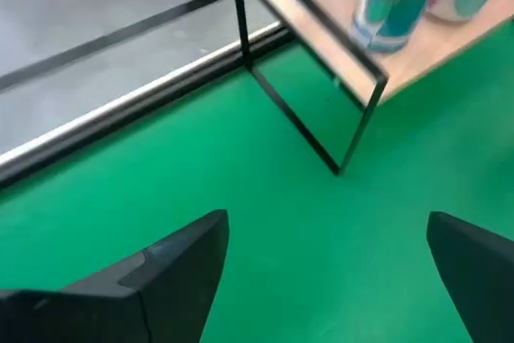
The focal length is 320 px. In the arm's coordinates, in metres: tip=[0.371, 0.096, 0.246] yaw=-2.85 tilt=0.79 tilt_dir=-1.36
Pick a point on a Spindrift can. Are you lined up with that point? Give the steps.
Spindrift can: at (390, 9)
Spot straight below the gripper: (290, 286)
Gap right in the image ≈ 0.060 m
Gap up in the image ≈ 0.177 m
Image right, in the arm's axes = (cos(yaw), sin(yaw)) = (cos(-2.85), sin(-2.85)) = (-0.958, -0.287)
Image up, in the arm's axes = (-sin(yaw), cos(yaw)) = (0.287, -0.958)
Move = gap right × image right + gap up × image up = 0.060 × (-0.958, -0.287) + 0.177 × (0.287, -0.958) = (-0.007, -0.187) m
Target = tip + move = (0.371, 0.096) + (-0.007, -0.187) = (0.364, -0.091) m
Length of the move = √((-0.007)² + (-0.187)²) = 0.187 m
Lined up (within 0.02 m)? 0.187 ≥ 0.02, so no
